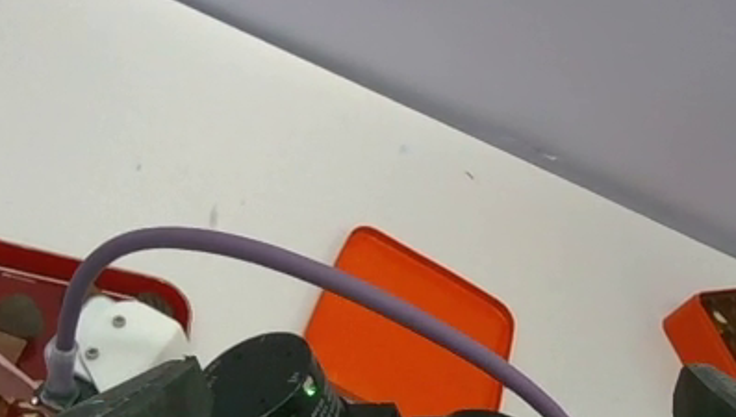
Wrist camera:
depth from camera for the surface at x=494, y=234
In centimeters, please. About 87.4 cm.
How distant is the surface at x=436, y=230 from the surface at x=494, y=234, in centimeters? It comes to 7.8 cm.
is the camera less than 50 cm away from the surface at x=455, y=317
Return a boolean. False
